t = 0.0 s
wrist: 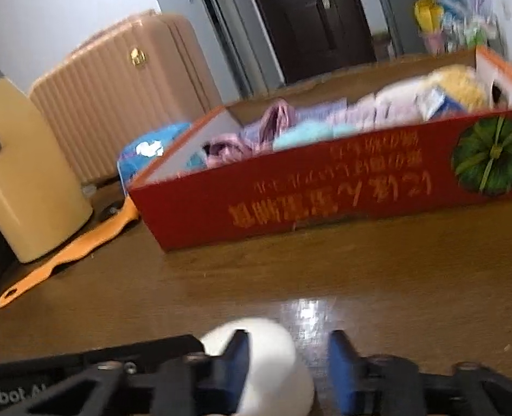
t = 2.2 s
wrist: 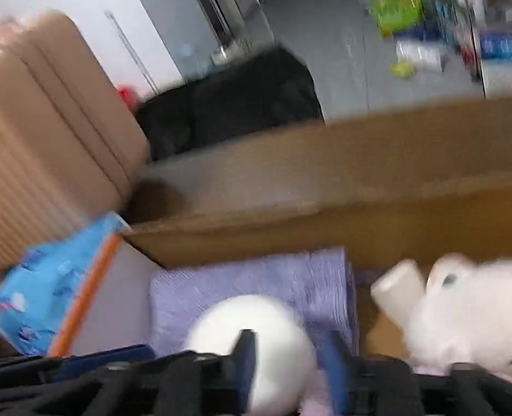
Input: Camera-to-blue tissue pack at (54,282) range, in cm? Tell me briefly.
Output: 28.7 cm, roughly.
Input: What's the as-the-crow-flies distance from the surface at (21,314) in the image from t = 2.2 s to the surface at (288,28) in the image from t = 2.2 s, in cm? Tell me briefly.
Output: They're about 335.0 cm apart.
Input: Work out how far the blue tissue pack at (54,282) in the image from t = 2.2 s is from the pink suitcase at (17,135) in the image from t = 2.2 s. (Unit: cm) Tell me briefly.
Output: That's roughly 12.7 cm.
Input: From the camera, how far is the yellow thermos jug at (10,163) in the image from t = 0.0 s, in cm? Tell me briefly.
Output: Roughly 46.0 cm from the viewpoint.
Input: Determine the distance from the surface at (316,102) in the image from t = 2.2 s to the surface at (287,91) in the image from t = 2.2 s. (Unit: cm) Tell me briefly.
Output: Straight line: 8.4 cm.
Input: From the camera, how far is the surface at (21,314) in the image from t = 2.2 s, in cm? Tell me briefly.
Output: 29.6 cm or so.
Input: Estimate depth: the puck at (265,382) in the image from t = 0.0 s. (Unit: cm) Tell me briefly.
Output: I'd say 15.2 cm.
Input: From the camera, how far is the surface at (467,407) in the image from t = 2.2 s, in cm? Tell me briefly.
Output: It's about 6.3 cm away.
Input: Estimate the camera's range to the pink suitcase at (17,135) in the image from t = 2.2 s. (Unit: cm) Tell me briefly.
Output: About 29.5 cm from the camera.
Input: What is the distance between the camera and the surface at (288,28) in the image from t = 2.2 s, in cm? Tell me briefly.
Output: Depth: 319.1 cm.
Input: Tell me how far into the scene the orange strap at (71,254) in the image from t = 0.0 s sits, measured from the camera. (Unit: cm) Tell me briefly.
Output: I'd say 45.7 cm.
